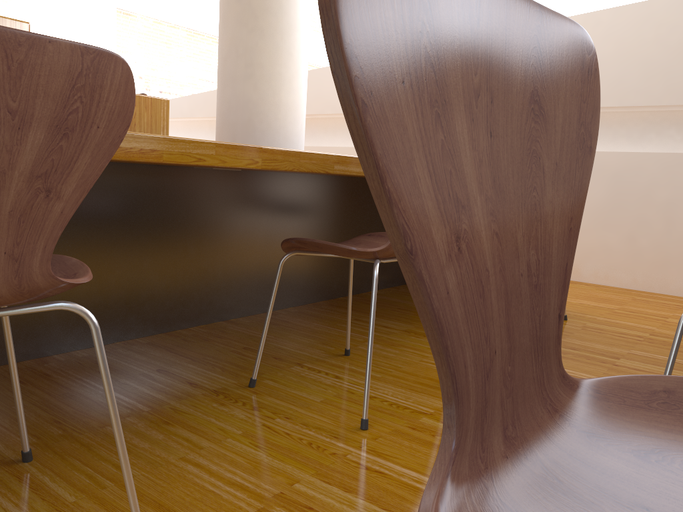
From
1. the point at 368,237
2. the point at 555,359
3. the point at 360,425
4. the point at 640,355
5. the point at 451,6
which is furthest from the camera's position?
the point at 640,355

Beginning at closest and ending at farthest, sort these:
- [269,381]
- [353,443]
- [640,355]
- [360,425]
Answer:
[353,443] → [360,425] → [269,381] → [640,355]

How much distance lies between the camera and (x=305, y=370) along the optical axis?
169 cm

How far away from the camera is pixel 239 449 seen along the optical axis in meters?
1.18

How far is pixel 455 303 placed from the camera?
32 centimetres

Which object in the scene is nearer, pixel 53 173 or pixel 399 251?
pixel 399 251

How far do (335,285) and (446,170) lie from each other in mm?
2376

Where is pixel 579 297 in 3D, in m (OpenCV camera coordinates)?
(1.25, 0.22, 3.11)

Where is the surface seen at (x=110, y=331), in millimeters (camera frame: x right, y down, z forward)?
(-713, 232, 1825)

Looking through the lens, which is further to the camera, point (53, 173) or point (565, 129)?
point (53, 173)

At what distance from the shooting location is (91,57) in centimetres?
72

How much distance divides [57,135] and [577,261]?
3.44 meters

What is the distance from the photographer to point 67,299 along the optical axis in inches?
67.1

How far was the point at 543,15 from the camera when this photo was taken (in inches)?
17.9

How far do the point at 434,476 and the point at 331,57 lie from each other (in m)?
0.22

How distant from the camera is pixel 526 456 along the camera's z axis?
374 mm

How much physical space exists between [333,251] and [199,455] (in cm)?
53

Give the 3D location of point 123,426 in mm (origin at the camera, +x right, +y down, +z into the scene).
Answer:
(-463, 363, 1258)

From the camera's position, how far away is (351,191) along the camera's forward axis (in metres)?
2.70

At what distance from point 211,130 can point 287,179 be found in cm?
388

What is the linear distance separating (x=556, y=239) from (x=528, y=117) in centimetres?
10

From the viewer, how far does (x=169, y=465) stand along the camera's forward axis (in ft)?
3.62
